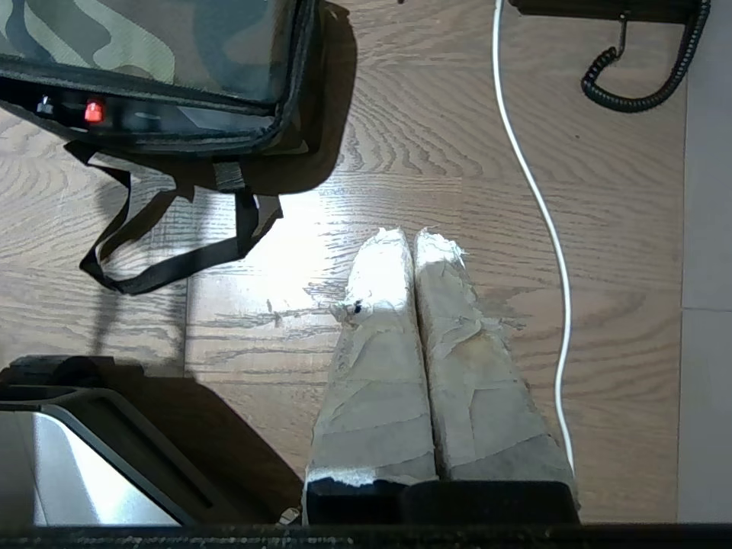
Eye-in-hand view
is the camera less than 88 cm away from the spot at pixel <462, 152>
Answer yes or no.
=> Yes
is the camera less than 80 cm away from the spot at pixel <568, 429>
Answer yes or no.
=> Yes
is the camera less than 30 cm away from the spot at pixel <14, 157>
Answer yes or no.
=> No
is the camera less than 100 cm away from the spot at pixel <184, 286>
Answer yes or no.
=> Yes
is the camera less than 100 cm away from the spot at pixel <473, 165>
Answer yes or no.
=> Yes
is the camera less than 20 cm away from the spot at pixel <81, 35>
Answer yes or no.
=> No
